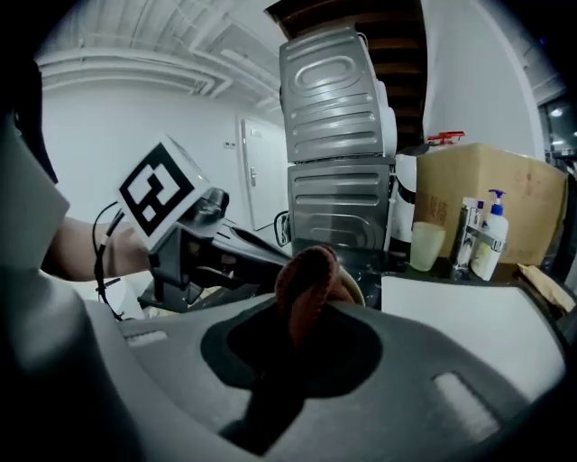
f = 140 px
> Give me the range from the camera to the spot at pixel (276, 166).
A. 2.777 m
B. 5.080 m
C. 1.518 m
A.
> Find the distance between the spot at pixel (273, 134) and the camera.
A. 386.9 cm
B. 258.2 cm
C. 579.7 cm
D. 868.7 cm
B.
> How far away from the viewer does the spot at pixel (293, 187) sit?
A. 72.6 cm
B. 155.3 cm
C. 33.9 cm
A.
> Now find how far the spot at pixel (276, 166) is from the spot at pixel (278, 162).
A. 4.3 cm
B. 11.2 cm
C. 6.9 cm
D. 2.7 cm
B.
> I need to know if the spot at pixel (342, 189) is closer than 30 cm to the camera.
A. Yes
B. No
B.
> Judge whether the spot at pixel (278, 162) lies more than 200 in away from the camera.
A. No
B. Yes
A.
